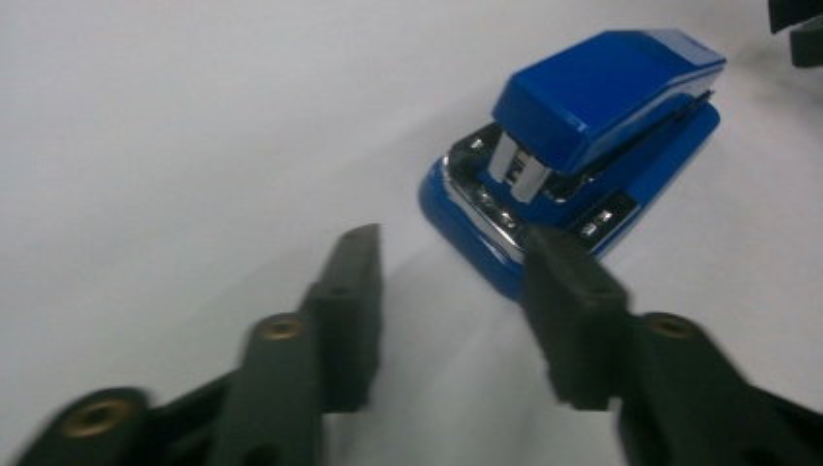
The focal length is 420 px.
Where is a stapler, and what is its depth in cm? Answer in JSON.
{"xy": [606, 117], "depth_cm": 9.5}
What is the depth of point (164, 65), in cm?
15.9
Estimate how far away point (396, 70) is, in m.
0.178
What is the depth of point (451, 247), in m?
0.135
